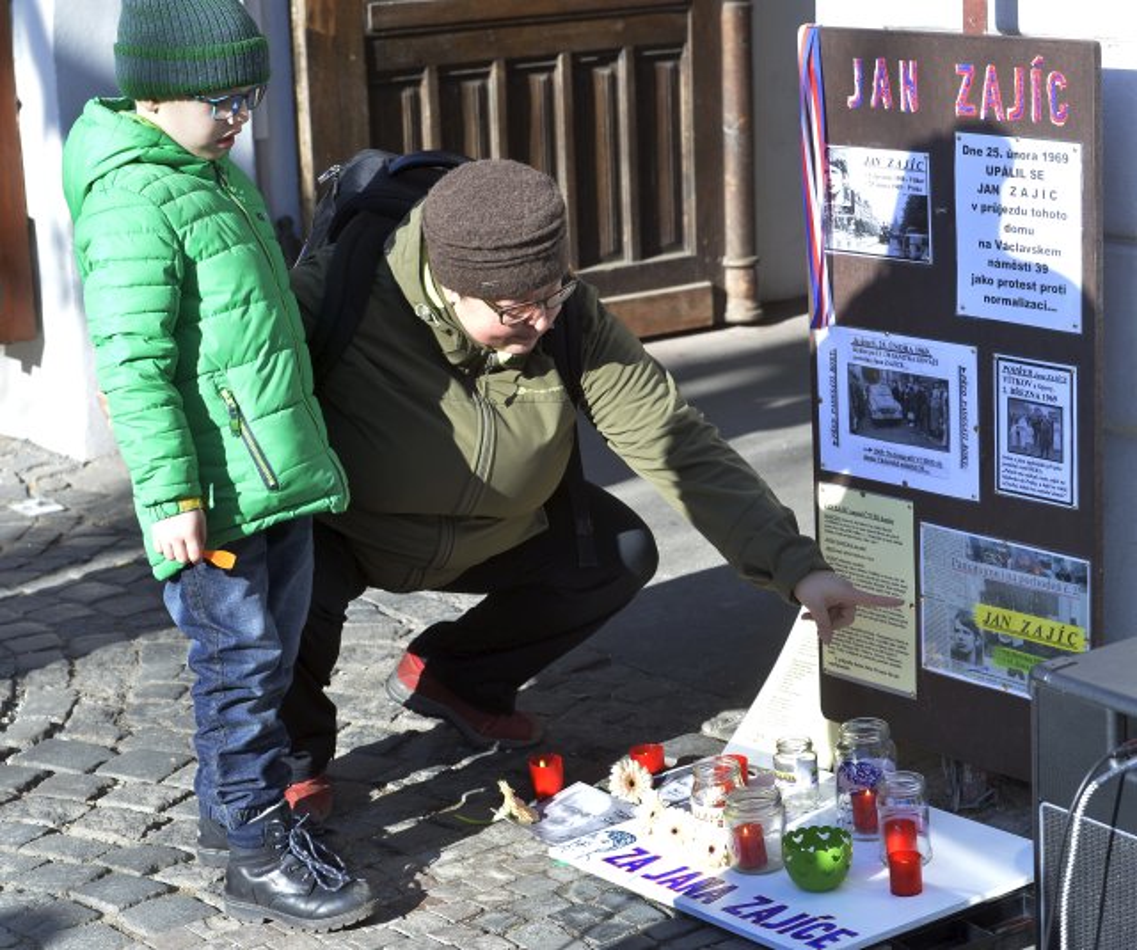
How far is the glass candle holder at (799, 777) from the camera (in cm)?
424.6
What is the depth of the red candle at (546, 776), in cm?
432.0
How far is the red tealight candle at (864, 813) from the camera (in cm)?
396.7
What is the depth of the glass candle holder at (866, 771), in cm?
407.0
